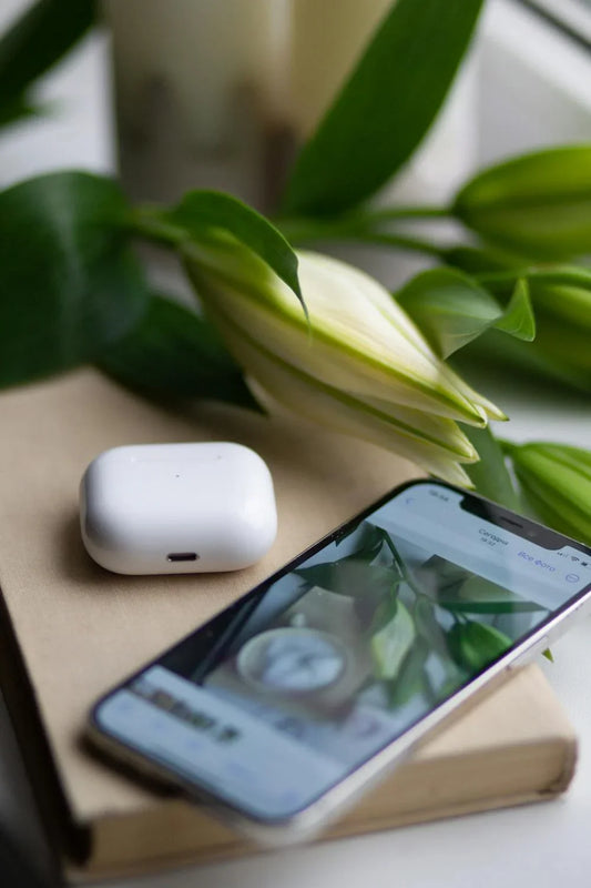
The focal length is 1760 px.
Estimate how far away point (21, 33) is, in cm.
73.1
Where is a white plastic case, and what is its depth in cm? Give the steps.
Location: (177, 508)
Endpoints: (80, 511), (275, 506)
Size in the image = √((275 − 80)² + (511 − 506)²) = 195 px
Actual size ≈ 5.8 cm
Distance from the camera = focal length × actual size / size in the image = 1760 × 5.8 / 195 = 52.3 cm
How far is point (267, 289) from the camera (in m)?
0.583
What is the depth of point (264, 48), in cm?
73.5
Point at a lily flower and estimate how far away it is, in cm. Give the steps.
Location: (339, 354)
Endpoints: (184, 250), (477, 454)
Size in the image = √((477 − 184)² + (454 − 250)²) = 357 px
Actual size ≈ 11.6 cm
Distance from the camera = focal length × actual size / size in the image = 1760 × 11.6 / 357 = 57.2 cm
